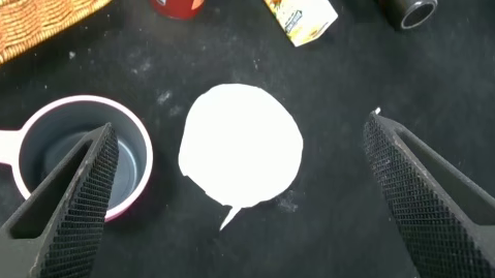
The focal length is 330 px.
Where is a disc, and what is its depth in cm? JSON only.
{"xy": [241, 148], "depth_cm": 27.5}
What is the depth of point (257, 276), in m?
0.273
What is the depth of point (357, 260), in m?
0.304
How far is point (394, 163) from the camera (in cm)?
10.0
